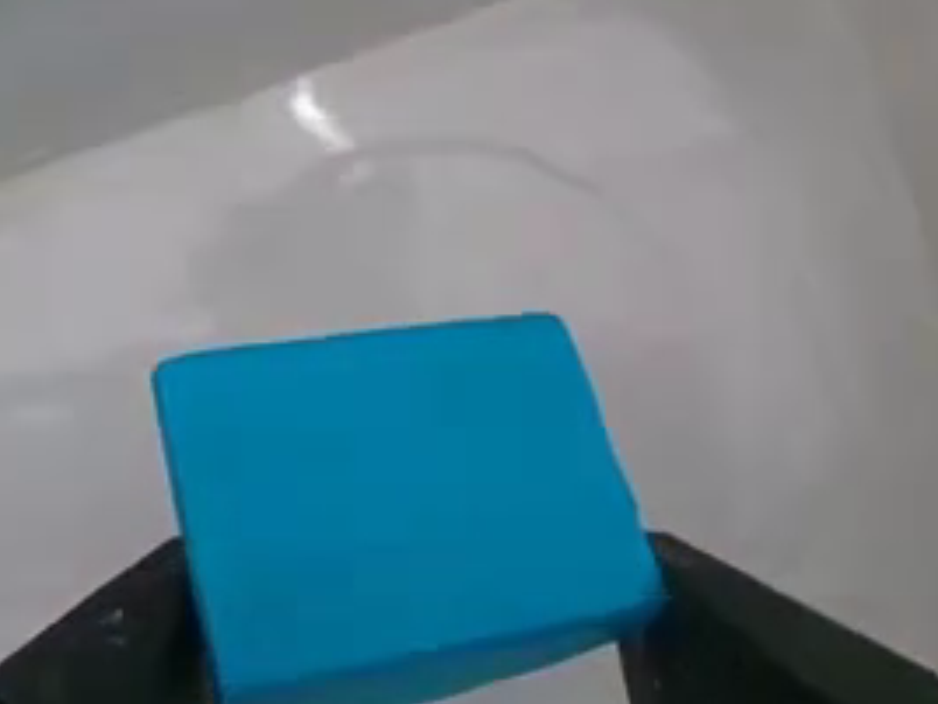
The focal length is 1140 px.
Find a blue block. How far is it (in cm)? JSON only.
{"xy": [404, 495], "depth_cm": 10.0}
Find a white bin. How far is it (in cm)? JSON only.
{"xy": [659, 47], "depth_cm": 17.2}
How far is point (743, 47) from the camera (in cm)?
17.2
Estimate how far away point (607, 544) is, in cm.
9.9
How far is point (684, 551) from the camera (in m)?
0.097
